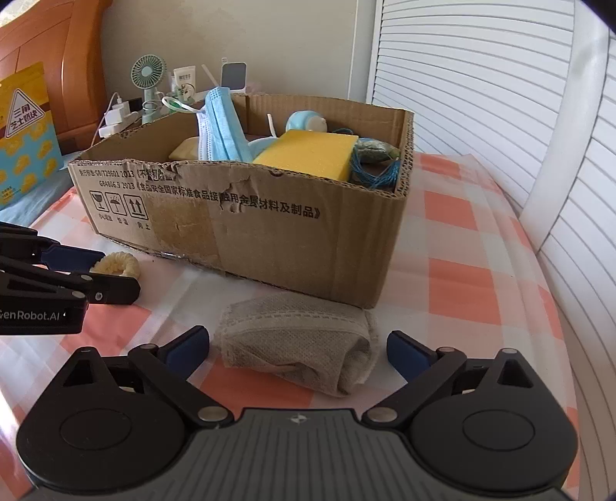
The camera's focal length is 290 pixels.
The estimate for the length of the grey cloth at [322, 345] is 79 millimetres.
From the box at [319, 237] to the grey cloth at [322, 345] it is 49 millimetres.
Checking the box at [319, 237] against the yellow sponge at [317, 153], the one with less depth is the box.
